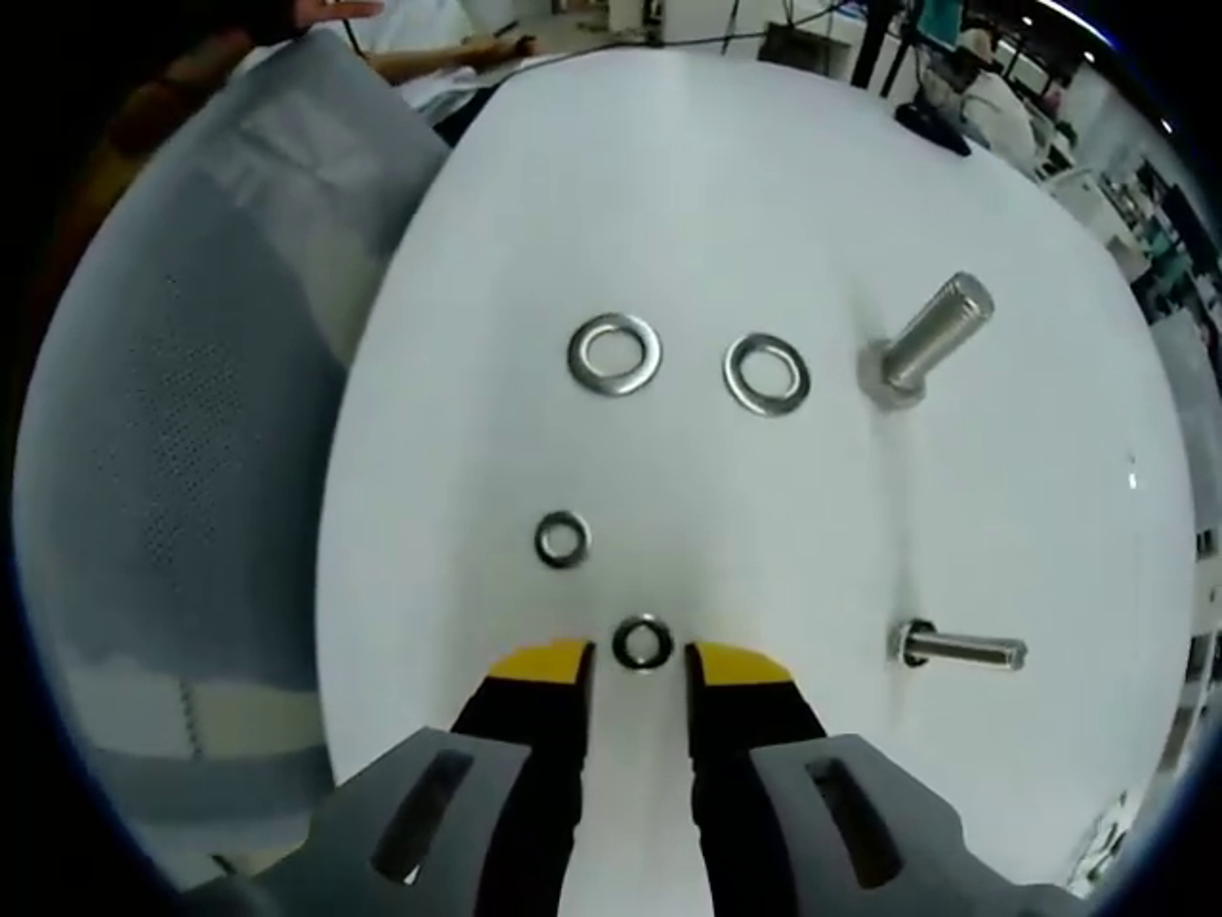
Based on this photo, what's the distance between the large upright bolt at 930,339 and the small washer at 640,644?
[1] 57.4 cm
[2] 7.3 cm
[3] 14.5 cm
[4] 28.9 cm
[3]
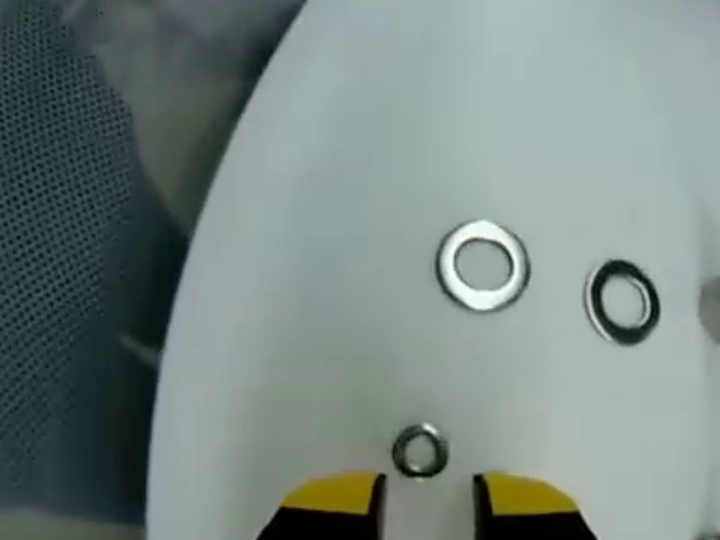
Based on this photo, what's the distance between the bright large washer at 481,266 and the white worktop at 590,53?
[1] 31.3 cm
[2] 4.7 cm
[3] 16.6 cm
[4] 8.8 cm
[3]
